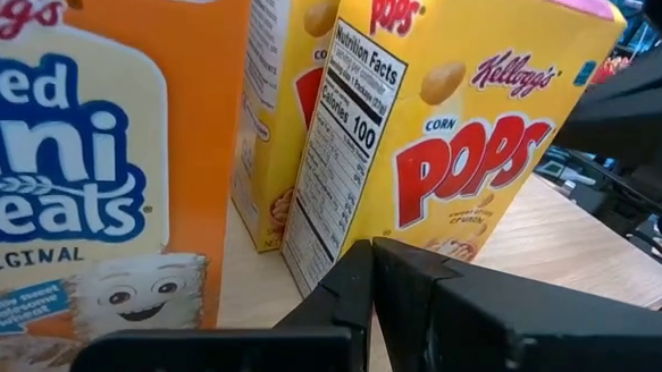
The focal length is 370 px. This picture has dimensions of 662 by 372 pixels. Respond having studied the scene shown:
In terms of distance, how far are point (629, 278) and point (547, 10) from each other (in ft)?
0.696

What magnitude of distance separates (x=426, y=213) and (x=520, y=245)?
0.138 metres

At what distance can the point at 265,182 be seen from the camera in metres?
0.145

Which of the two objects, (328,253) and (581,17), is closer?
(581,17)

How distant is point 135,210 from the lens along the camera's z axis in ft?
0.233

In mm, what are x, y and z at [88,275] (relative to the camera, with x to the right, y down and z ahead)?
(-50, 18, 76)

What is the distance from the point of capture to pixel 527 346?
3.4cm

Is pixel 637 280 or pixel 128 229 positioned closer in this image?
pixel 128 229

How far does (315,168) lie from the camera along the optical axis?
0.127 m

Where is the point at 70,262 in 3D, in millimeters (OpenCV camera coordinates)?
(-52, 15, 73)

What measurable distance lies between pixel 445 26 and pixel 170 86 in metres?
0.057

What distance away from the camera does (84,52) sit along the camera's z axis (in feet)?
0.176

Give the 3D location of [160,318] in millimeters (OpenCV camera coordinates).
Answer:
(-43, 33, 92)

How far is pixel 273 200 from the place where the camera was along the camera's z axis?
0.494 ft

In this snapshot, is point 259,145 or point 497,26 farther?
point 259,145

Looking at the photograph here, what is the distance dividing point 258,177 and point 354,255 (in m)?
0.075

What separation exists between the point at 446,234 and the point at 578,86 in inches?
2.46

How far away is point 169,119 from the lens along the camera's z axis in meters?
0.063

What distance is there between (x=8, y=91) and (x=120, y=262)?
39 millimetres

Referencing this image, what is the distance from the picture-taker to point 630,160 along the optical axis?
0.132 m

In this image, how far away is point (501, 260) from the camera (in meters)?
0.205

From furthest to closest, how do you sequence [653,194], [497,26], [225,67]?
[653,194] > [497,26] > [225,67]

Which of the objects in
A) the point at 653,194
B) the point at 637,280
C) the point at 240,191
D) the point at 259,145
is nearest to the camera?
the point at 259,145
